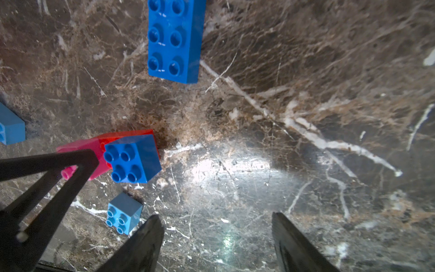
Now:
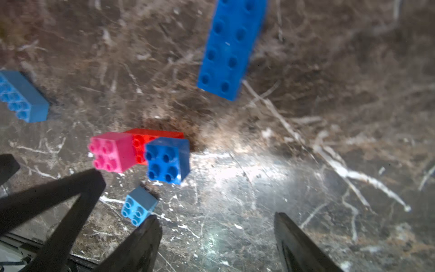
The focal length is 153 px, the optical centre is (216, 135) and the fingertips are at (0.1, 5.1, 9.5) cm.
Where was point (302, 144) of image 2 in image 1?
[272, 119]
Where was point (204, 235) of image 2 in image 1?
[193, 234]
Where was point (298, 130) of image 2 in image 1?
[265, 105]
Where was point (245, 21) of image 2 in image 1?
out of view
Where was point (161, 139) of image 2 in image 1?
[123, 138]
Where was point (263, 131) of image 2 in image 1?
[230, 112]
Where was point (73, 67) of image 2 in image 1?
[38, 80]
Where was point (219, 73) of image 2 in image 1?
[166, 54]
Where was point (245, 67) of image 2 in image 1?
[194, 44]
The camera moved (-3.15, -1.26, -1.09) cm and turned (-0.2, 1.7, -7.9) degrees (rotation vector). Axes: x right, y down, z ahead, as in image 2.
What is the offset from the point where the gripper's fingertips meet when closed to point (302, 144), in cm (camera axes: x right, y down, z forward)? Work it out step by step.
Same point in image 1: (272, 119)
Lens distortion: small
Without the rotation = (272, 119) rotated by (0.2, -1.7, 7.9) degrees = (269, 126)
Disparity in x = 269 - 302 = -33 px
Pixels from centre = 269 - 216 = 53 px
Depth = (focal length · move right - pixels from centre · move ahead) / disparity = (153 · (-3.15) - 53 · (-1.09)) / (-33) = (-481.95 - (-57.77)) / (-33) = -424.18 / (-33) = 12.9 cm
Right of the camera = (x - centre x) · depth / focal length = (302 - 216) · 12.9 / 153 = 7.3 cm
Down from the camera = (y - centre y) · depth / focal length = (144 - 135) · 12.9 / 153 = 0.8 cm
From the fingertips = (right, down, depth) - fingertips = (7.3, 0.8, 12.9) - (0.1, 5.1, 9.5) = (7.2, -4.3, 3.4) cm
Would the fingertips close on that exact spot? no
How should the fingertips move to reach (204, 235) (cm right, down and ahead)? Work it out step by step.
Same point in image 1: (193, 234)
Lens distortion: small
Without the rotation = (193, 234) rotated by (0.2, -1.7, 7.9) degrees = (175, 229)
Disparity in x = 175 - 204 = -29 px
Pixels from centre = 175 - 216 = -41 px
Depth = (focal length · move right - pixels from centre · move ahead) / disparity = (153 · (-3.15) - (-41) · (-1.09)) / (-29) = (-481.95 - 44.69) / (-29) = -526.64 / (-29) = 18.2 cm
Right of the camera ≈ -1.5 cm
Down from the camera ≈ 11.1 cm
From the fingertips = (right, down, depth) - fingertips = (-1.5, 11.1, 18.2) - (0.1, 5.1, 9.5) = (-1.6, 6.0, 8.7) cm
Would the fingertips close on that exact spot? no
